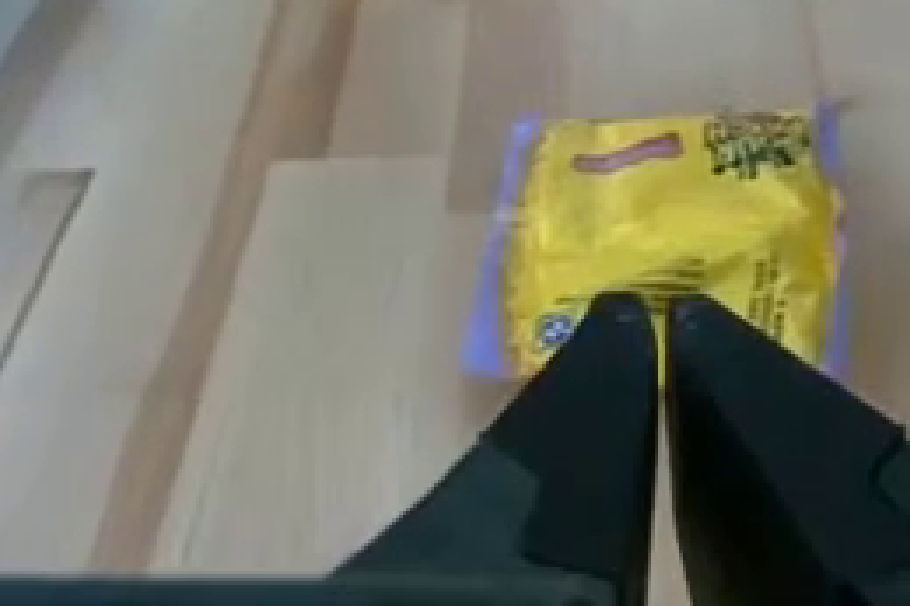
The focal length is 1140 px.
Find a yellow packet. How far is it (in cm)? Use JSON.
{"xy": [680, 204], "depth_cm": 23.1}
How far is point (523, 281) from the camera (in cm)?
22.5
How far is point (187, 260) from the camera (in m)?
0.250
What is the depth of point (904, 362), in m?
0.215
